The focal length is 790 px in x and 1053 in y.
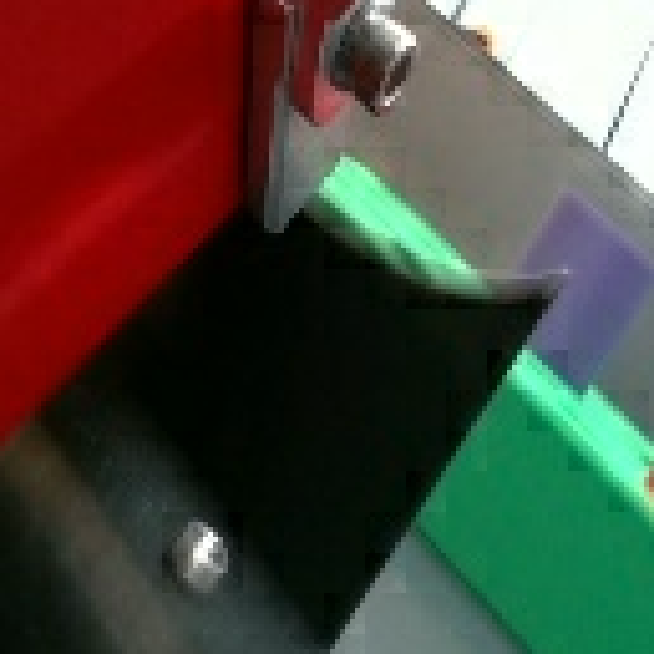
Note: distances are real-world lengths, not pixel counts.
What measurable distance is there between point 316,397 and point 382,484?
1.7 cm

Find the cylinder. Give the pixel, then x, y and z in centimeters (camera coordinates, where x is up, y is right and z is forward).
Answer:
(595, 291), at (1.1, 10.7, 34.5)

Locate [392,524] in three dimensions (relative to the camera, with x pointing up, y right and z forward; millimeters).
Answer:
(-27, 12, 153)

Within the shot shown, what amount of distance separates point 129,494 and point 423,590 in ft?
0.392

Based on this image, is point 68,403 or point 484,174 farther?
point 484,174

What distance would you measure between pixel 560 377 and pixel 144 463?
0.776 feet

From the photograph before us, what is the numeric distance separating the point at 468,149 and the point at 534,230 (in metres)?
0.063

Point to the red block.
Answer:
(22, 58)

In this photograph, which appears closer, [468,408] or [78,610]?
[78,610]

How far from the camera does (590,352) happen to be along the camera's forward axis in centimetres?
35.2

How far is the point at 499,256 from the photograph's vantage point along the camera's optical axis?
1.884ft

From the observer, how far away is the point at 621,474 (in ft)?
0.852

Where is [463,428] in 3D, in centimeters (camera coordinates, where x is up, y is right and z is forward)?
(-1.4, 2.4, 15.0)

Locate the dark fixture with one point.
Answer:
[240, 545]

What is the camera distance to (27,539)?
0.376 ft

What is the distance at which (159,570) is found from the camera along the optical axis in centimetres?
13.4

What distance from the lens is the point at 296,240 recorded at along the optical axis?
0.158m

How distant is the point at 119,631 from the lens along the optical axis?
11.7 centimetres

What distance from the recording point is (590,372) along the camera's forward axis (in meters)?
0.357

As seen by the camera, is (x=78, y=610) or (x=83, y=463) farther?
(x=83, y=463)
